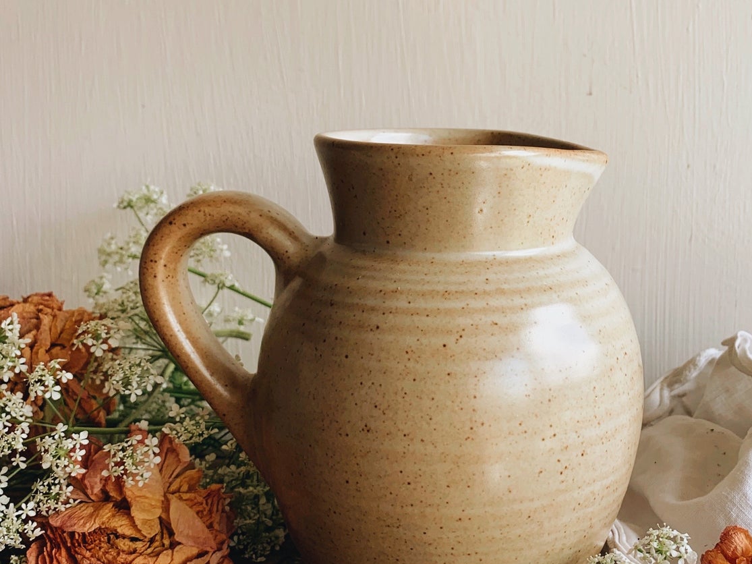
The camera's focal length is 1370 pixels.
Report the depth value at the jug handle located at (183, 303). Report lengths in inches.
It's about 19.0 in away.

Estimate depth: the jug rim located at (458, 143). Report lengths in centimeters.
About 50.1 cm.

